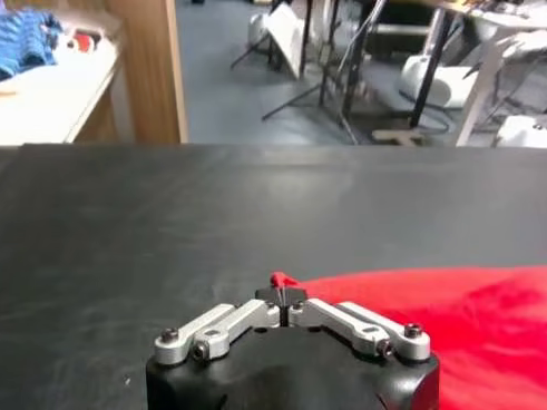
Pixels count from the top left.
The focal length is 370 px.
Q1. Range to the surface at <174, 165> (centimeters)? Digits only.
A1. 42.1

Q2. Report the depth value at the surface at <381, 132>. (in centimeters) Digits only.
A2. 229.3

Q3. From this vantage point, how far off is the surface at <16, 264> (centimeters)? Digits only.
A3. 29.0

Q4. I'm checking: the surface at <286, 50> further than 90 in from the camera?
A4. yes

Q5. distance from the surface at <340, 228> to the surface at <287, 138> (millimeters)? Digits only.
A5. 1865

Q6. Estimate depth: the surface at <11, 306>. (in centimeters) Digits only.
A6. 26.0

